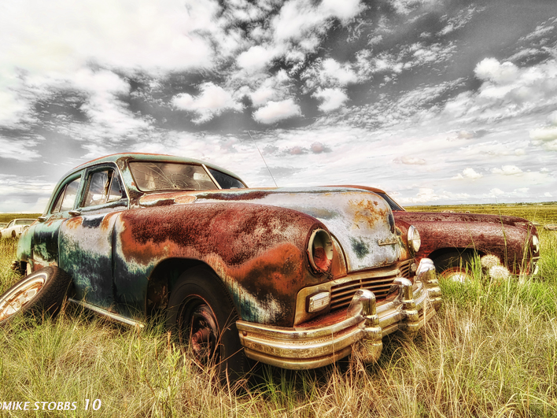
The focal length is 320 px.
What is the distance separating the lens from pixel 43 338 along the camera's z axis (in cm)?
227

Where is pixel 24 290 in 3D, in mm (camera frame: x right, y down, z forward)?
(-2479, 801, 3062)

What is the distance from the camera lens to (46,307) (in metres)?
2.65

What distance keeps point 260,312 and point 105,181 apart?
2241 mm

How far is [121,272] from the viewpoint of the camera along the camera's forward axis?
7.52 ft

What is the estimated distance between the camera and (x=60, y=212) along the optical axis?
361 centimetres

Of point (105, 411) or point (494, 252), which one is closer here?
point (105, 411)

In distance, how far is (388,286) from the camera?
2.07 metres

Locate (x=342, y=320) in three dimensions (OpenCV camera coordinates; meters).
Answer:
(0.32, 0.56, 1.58)

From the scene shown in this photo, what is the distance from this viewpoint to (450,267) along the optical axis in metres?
3.74

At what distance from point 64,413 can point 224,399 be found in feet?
2.42

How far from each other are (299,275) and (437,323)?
1490 mm

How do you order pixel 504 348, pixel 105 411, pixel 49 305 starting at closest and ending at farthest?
1. pixel 105 411
2. pixel 504 348
3. pixel 49 305

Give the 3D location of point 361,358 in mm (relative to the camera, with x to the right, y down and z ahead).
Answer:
(422, 763, 1627)

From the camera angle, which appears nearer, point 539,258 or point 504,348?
point 504,348

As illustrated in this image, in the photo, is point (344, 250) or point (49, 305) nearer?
point (344, 250)

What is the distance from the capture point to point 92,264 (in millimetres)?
2586

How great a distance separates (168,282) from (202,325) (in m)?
0.48

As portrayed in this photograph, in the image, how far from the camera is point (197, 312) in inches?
73.6

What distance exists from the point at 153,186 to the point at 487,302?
3065 millimetres

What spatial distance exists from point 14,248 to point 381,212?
28.0 ft

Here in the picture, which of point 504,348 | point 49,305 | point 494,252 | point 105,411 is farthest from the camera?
point 494,252

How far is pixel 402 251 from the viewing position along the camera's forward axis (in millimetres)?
2400
